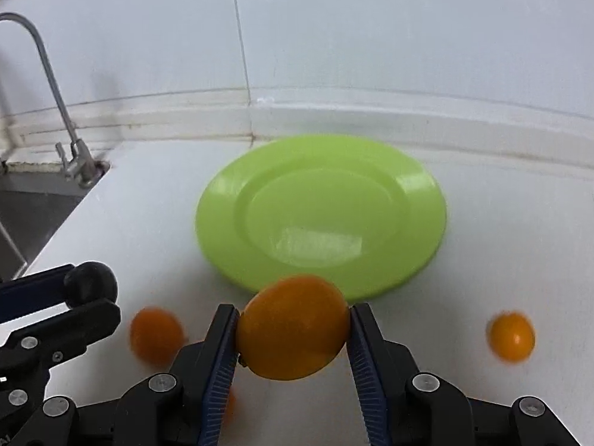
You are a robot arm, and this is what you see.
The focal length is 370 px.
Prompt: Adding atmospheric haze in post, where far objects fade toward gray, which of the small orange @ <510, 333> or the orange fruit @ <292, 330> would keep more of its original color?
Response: the orange fruit

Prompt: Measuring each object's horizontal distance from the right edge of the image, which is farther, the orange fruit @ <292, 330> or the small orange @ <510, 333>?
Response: the orange fruit

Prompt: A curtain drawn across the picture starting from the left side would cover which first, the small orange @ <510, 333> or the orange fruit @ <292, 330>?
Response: the orange fruit

